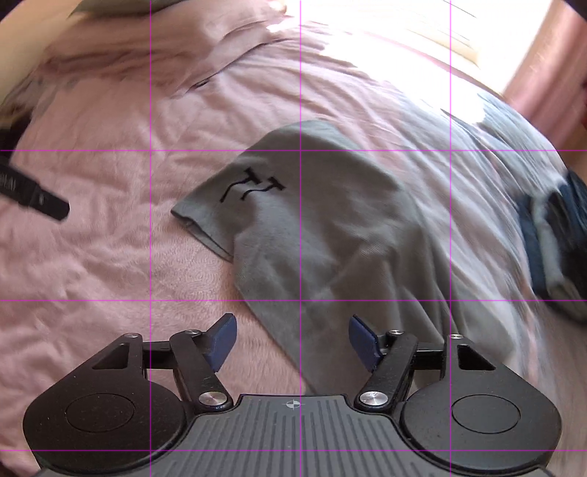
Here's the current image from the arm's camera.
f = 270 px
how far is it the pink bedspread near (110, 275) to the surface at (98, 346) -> 0.083 m.
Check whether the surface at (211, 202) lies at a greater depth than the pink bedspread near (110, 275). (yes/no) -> Yes.
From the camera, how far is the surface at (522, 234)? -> 0.413 m.
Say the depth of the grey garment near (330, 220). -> 0.308 m.
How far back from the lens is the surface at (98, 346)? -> 0.209 m.
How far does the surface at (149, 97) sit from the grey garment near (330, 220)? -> 0.454 m.
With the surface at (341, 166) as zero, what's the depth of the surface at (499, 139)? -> 0.267 m.
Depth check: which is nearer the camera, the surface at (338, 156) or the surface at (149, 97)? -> The surface at (338, 156).
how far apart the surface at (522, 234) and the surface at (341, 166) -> 0.420 m.
